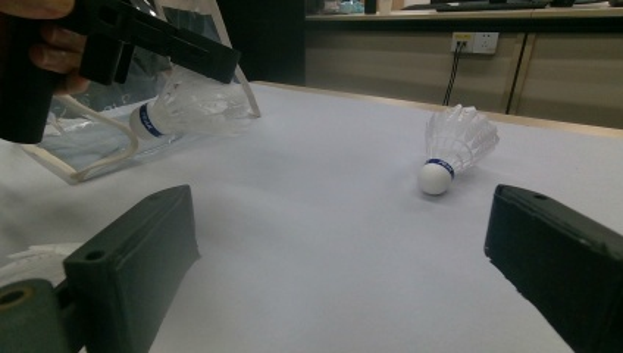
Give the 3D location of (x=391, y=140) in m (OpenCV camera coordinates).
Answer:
(0.091, -0.041, 0.364)

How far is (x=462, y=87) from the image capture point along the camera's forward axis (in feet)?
4.618

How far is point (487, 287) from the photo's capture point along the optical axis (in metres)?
0.176

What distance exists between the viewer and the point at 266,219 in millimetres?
244

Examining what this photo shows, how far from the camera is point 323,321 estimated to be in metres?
0.164

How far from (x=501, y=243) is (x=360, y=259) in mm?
130

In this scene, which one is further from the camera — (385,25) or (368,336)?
(385,25)

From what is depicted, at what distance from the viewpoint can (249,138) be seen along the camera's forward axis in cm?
39.4

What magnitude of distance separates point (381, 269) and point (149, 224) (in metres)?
0.152

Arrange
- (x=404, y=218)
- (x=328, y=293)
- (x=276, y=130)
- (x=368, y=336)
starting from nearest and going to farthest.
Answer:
1. (x=368, y=336)
2. (x=328, y=293)
3. (x=404, y=218)
4. (x=276, y=130)

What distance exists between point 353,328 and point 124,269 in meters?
0.128

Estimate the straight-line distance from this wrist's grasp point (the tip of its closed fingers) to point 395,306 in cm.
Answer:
9.2

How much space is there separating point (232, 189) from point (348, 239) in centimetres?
12.3

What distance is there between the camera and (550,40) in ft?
3.880

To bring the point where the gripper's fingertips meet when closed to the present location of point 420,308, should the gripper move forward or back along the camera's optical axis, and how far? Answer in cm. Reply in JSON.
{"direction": "forward", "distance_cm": 5.5}

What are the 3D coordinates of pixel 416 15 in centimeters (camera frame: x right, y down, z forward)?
(45.4, -69.3, 137.0)

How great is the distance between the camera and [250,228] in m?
0.235

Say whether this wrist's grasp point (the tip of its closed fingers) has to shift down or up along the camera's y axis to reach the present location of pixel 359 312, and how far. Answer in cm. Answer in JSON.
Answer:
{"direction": "down", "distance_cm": 6.5}

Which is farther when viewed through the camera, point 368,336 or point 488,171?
point 488,171

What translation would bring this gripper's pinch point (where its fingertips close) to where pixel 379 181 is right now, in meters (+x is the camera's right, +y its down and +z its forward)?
(0.052, -0.002, 0.173)

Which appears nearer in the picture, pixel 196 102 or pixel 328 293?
pixel 328 293

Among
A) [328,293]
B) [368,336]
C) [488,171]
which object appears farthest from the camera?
[488,171]

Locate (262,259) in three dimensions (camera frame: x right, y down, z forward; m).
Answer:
(-0.032, 0.054, 0.207)

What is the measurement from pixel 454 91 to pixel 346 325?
4.886 feet

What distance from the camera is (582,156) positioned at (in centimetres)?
30.4

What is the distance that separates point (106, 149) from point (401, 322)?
0.376 meters

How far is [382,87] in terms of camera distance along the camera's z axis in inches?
63.12
